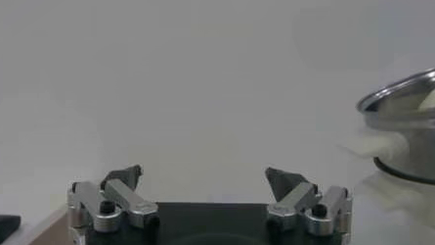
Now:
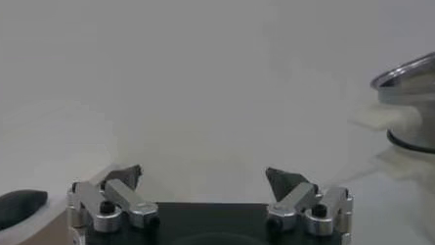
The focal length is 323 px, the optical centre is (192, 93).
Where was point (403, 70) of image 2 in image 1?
[388, 91]
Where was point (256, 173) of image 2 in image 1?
[242, 193]
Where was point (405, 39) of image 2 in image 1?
[390, 58]
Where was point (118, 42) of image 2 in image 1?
[100, 58]
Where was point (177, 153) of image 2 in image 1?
[160, 172]
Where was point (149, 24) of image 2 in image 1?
[132, 40]
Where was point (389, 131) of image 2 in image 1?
[376, 158]
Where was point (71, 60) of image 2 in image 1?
[51, 75]
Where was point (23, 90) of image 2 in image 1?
[0, 106]
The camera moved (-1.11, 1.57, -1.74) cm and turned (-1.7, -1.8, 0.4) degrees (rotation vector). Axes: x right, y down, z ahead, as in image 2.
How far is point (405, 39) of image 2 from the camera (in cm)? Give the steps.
Same point in image 1: (390, 58)
Lens distortion: small
Corrected for the turn = (390, 58) rotated by (1.7, 1.8, -0.4) degrees = (405, 46)
Shift in y = 46 - 39 = 7 px, too small to triangulate
Estimated depth ~ 63.4 cm
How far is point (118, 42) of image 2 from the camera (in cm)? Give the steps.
Same point in image 1: (100, 58)
Lens distortion: small
Corrected for the turn = (100, 58) rotated by (1.7, 1.8, -0.4) degrees = (110, 49)
Shift in x = 110 - 118 = -8 px, too small to triangulate
Estimated depth ~ 66.8 cm
